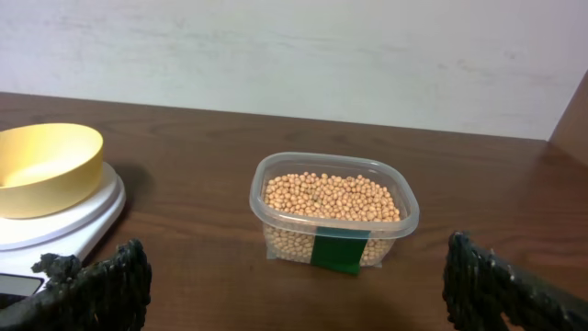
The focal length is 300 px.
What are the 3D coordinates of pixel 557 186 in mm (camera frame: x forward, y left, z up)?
(467, -421, -35)

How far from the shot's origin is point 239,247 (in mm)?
311

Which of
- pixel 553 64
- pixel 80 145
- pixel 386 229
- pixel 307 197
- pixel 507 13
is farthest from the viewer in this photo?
pixel 553 64

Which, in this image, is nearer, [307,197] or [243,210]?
[307,197]

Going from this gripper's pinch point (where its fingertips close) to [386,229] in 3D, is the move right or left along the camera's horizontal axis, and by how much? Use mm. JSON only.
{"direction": "right", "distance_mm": 80}

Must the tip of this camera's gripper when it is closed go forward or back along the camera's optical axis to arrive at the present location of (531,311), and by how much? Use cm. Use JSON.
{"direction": "back", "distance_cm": 3.6}

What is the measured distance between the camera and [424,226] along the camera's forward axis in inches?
14.29

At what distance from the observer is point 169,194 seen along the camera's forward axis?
377 millimetres

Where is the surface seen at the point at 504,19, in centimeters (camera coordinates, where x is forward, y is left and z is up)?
(51.0, -37.0, 24.9)

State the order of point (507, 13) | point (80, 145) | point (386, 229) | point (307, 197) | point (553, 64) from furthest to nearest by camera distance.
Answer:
1. point (553, 64)
2. point (507, 13)
3. point (80, 145)
4. point (307, 197)
5. point (386, 229)

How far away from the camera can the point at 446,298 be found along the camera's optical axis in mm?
90

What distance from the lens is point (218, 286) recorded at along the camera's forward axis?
0.887ft

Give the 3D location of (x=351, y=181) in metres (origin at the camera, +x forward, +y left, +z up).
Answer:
(0.331, -0.067, -0.019)

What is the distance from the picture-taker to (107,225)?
0.299 metres

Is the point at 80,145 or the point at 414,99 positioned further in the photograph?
the point at 414,99

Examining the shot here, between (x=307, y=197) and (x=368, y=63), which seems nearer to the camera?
(x=307, y=197)

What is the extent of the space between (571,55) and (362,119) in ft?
1.267

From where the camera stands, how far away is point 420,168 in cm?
48.0

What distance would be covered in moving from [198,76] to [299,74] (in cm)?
19.1

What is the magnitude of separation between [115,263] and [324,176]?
26.7cm

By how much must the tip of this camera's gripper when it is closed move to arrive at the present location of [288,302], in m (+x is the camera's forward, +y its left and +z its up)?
(0.167, 0.002, -0.087)

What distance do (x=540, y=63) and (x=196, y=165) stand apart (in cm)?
64.0

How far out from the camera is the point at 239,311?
0.827 ft

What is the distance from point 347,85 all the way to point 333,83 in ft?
0.095

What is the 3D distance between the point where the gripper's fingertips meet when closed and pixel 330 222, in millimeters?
162

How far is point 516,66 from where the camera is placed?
0.550 metres

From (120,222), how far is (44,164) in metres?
0.104
